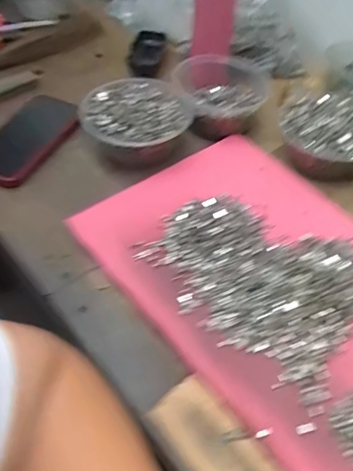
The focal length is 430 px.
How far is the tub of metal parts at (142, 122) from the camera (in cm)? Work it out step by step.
Edge pixels: (79, 119), (193, 119)
True size ≈ 15.0 cm
Size in the image = 193 - 79 = 114 px
Distance from the camera = focal length × true size / size in the image = 430 × 15.0 / 114 = 56.6 cm
